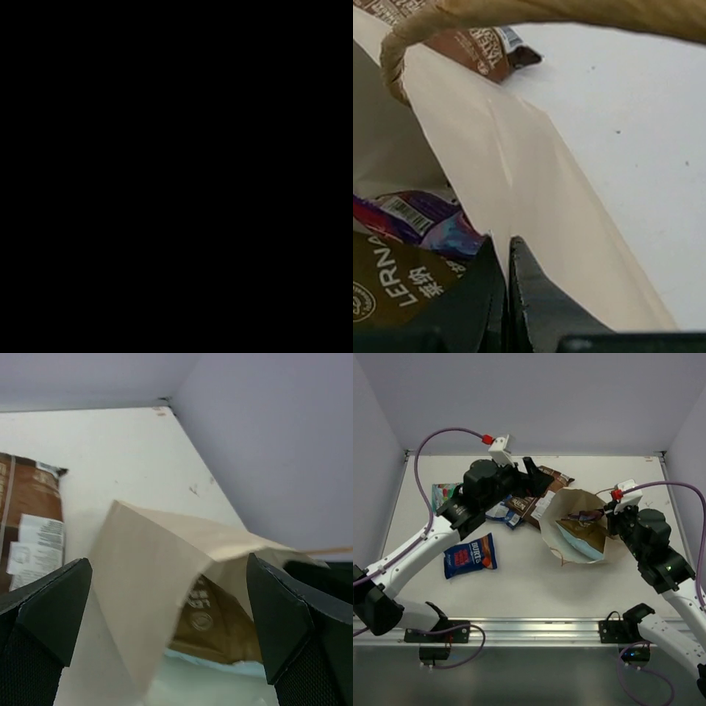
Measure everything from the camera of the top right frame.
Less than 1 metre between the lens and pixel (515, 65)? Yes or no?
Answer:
Yes
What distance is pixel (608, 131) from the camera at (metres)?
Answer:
0.531 metres
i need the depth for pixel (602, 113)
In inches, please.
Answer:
21.3 inches
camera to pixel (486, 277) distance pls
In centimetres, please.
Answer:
10.7 centimetres
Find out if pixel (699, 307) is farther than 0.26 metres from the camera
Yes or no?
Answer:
Yes
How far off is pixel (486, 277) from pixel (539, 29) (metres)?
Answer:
0.511 metres
